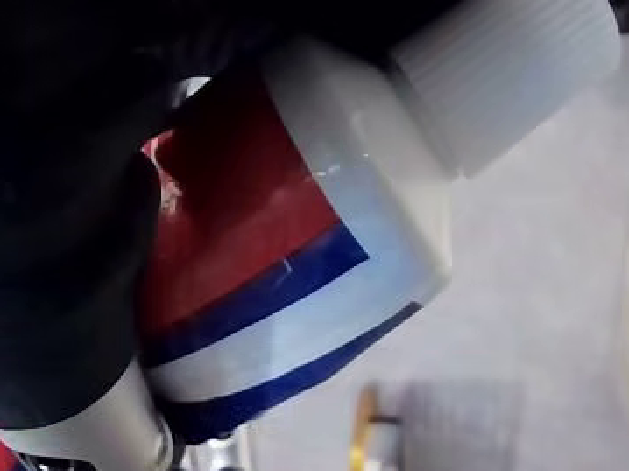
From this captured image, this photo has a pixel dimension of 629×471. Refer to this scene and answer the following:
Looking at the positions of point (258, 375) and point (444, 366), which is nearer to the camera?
point (258, 375)

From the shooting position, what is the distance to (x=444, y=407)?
0.65 metres

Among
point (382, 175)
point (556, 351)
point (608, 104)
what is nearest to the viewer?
point (382, 175)

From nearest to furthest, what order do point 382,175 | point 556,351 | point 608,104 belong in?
1. point 382,175
2. point 608,104
3. point 556,351

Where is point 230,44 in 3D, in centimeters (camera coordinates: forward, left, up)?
(7.2, 1.1, 2.4)

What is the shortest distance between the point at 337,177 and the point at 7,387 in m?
0.06

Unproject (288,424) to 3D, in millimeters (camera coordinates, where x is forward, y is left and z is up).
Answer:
(718, 37, -269)

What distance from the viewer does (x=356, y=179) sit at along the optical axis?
7.4 centimetres

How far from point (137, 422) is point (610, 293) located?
0.55 m

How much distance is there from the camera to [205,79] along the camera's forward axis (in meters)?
0.08

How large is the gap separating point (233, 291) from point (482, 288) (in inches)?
20.56

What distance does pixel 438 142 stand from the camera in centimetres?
7.9

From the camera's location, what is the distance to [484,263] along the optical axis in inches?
21.79

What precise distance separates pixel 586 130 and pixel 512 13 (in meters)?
0.46

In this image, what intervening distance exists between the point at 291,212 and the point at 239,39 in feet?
0.08

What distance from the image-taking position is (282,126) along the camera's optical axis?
76 millimetres

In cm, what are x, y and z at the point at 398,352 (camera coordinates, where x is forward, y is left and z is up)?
(62.4, -10.0, -14.1)

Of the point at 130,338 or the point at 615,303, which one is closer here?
the point at 130,338

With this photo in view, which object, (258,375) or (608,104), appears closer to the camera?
(258,375)

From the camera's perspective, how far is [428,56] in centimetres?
7.6

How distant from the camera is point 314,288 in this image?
79mm

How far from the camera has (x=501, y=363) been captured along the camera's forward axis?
1.964ft
